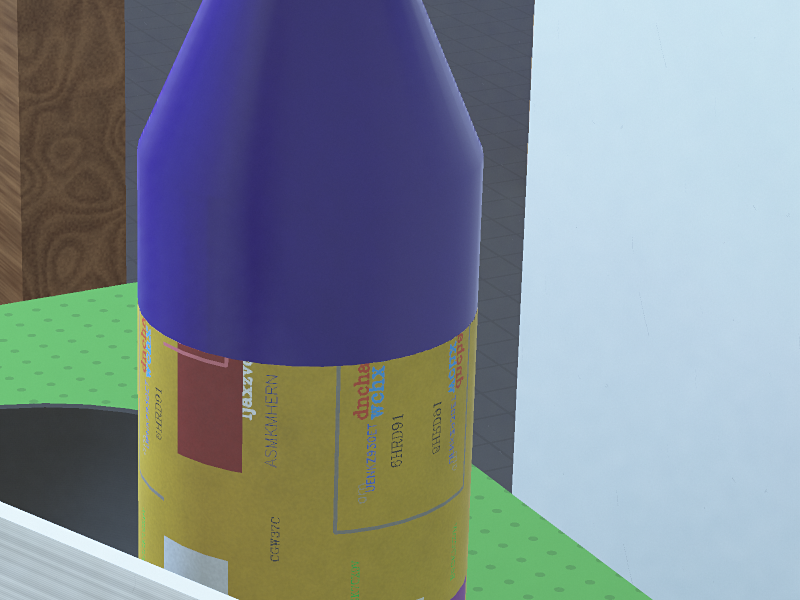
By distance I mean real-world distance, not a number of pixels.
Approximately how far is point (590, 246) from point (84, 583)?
1.781 feet

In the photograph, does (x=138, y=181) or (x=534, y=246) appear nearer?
(x=138, y=181)

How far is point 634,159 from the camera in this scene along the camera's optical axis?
3.590ft

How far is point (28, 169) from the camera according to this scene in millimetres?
1983

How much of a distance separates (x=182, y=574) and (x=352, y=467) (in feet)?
0.16

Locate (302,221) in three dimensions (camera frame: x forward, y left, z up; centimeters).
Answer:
(61.5, 2.0, 1.6)

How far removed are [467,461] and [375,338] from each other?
5.2cm

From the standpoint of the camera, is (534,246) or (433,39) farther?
(534,246)

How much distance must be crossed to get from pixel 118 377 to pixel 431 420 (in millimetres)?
367

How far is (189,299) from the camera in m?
0.63

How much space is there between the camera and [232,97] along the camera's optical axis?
0.62 metres

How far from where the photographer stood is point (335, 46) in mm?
615

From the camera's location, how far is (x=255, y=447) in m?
0.64

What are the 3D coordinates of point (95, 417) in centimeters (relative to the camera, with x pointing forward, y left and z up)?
(86.6, 8.9, -3.4)

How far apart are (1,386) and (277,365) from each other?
0.38 metres

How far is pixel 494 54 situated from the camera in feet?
14.02

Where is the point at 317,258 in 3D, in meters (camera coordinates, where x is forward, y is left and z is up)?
(0.618, 0.017, 0.009)

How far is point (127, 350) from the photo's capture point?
1020 mm

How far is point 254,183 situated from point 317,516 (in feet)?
0.25

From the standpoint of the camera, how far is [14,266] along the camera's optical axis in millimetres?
2018
